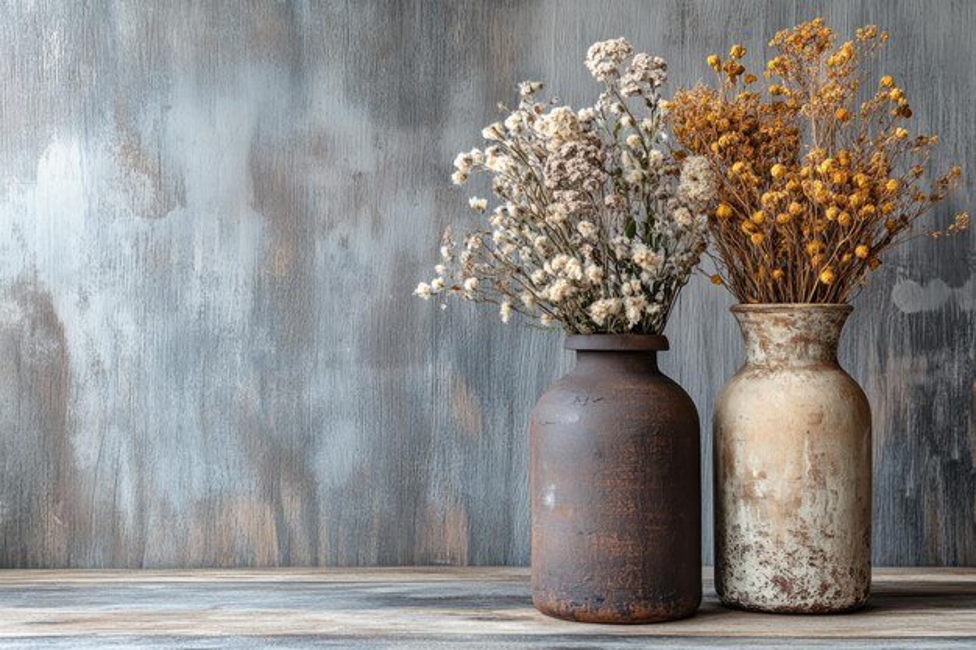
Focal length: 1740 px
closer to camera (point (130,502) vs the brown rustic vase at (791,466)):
the brown rustic vase at (791,466)
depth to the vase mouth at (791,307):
1.4 m
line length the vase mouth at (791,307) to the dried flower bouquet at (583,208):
0.2 m
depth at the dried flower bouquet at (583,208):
1.4 m
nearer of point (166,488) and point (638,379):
point (638,379)
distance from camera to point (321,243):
1.7 m
